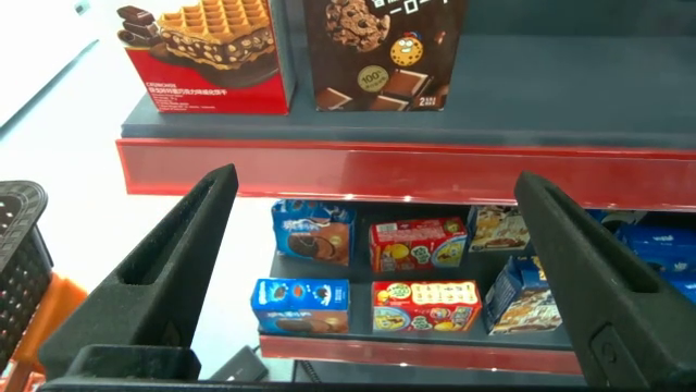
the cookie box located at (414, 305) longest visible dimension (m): 0.148
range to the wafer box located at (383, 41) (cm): 21.0
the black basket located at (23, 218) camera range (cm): 27.1
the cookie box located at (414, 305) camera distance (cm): 48.6
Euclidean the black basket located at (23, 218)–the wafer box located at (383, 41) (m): 0.296
